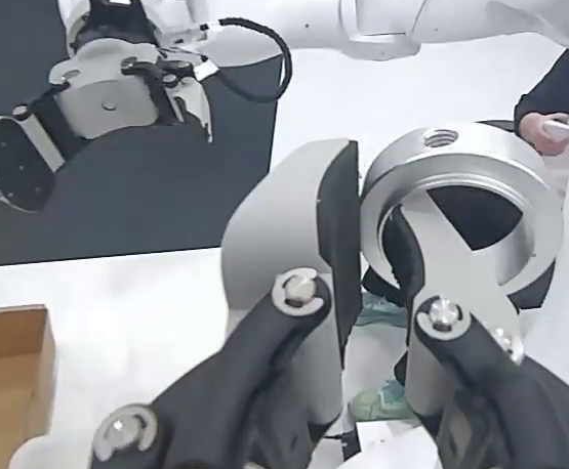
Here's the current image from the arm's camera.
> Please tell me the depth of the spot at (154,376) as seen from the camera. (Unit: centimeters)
Somewhere near 58 cm.
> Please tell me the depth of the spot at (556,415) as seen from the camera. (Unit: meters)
It's 0.07 m away.
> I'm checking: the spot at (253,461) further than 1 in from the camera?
yes
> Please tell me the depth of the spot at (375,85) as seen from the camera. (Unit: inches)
It's roughly 128 in from the lens.
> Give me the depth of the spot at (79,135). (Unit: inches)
It's 14 in away.
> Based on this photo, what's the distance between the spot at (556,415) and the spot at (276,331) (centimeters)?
Roughly 5 cm in a straight line.
